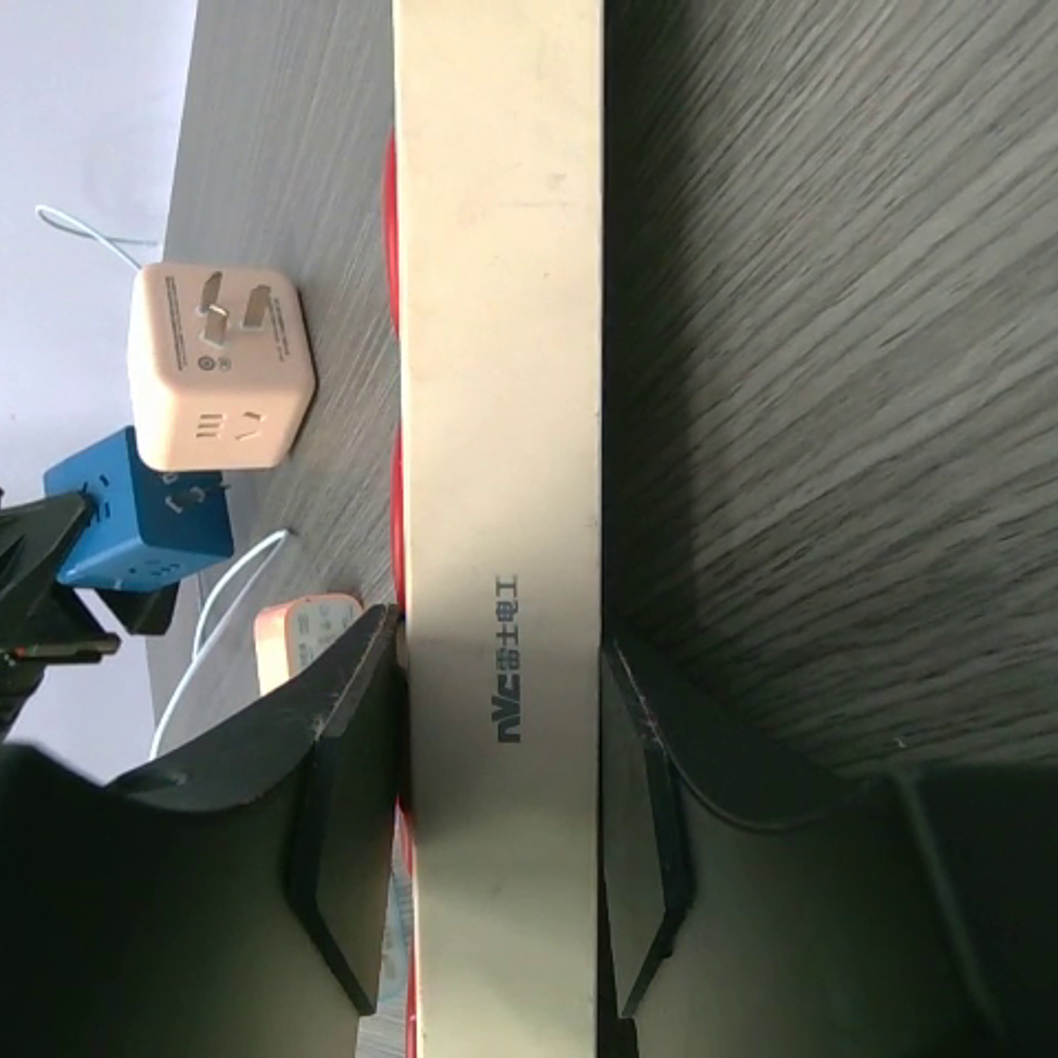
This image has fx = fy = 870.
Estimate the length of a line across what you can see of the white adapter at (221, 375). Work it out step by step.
Physical size ≈ 7.5 cm
Endpoints: (221, 270), (221, 468)
Size in the image = 468 − 270 = 198 px
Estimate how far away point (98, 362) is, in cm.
73.3
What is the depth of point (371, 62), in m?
0.249
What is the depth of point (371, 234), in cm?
25.7
